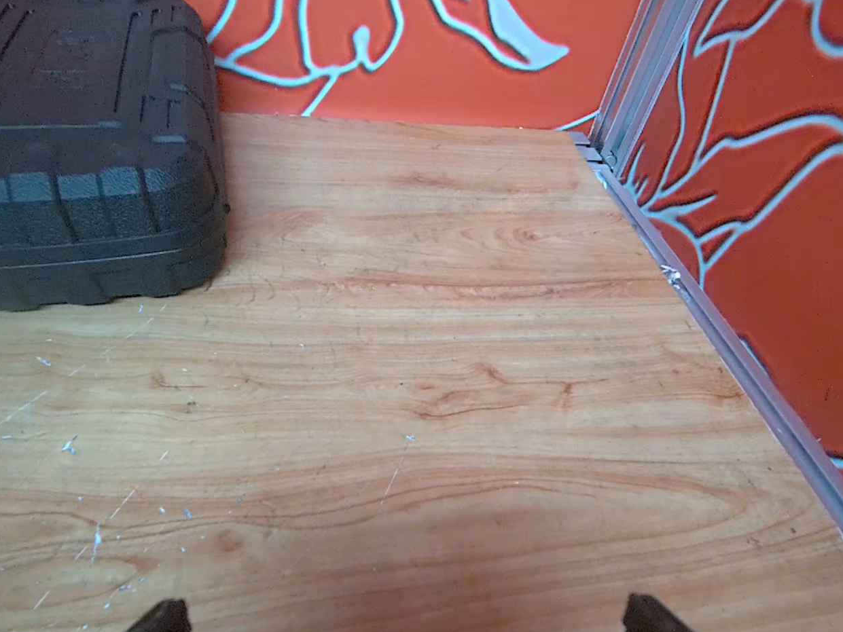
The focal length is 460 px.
So in this frame, is the gripper off to the left or the right of the storage box at (42,176)?
Right.
Hey, if I want the gripper to keep clear of the storage box at (42,176), should it head down or up in the picture?
Down.
